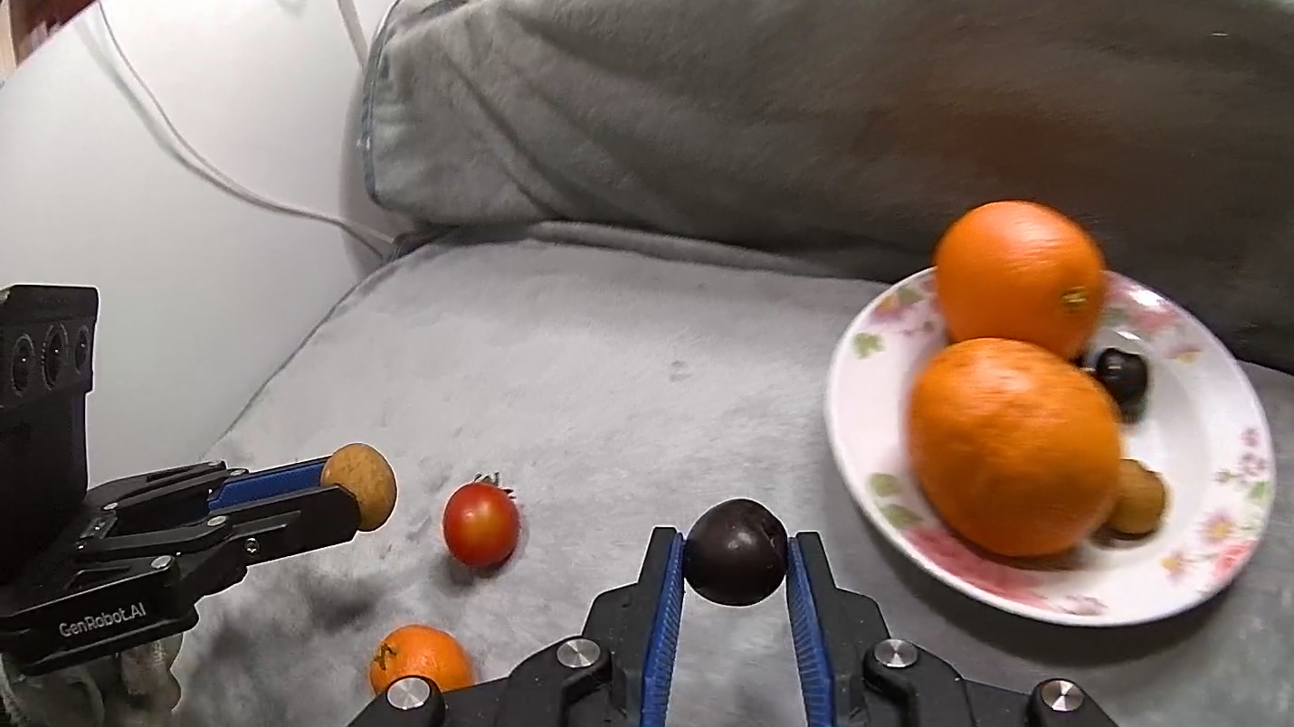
The dark purple round fruit at pixel (736, 564) is roughly 22 millimetres across.
Going straight from the dark purple round fruit at pixel (736, 564) to the small dark fruit at pixel (1123, 376) covers 178 millimetres.
Of the mandarin at pixel (422, 659) and the dark purple round fruit at pixel (736, 564), the lower depth value goes to the dark purple round fruit.
In this photo, of the tomato at pixel (480, 524) and the small brown fruit at pixel (1138, 498), the more distant one is the tomato.
The depth of the small dark fruit at pixel (1123, 376) is 182 millimetres.
